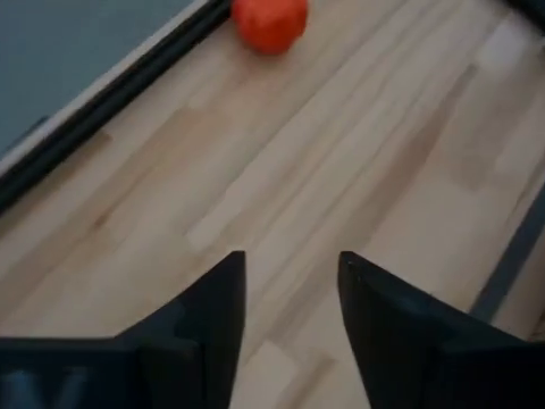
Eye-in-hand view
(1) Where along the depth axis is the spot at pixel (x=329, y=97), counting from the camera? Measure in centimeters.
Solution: 41.4 cm.
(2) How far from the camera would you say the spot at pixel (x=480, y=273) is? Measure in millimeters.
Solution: 398 mm.
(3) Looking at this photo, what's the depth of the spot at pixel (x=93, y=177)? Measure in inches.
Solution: 13.5 in.
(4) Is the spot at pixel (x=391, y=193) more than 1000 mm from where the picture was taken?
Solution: No.
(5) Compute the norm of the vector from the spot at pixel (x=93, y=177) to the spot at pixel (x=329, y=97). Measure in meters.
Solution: 0.261 m.
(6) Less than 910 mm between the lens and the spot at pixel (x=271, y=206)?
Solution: Yes.
